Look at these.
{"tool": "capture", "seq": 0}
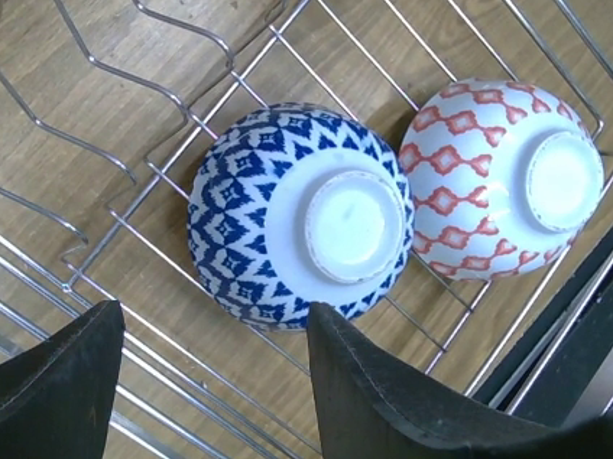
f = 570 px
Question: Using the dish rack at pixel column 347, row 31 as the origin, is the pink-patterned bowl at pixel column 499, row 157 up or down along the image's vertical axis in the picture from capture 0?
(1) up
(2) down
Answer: (2) down

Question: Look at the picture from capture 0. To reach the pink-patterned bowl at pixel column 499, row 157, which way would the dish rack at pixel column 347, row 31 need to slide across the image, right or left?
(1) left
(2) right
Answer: (2) right

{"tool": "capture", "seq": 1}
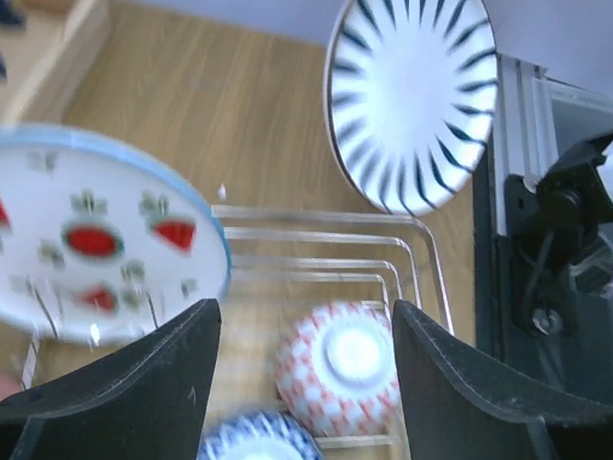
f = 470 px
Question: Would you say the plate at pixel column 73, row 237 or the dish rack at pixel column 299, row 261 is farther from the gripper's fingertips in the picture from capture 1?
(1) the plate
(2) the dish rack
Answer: (2) the dish rack

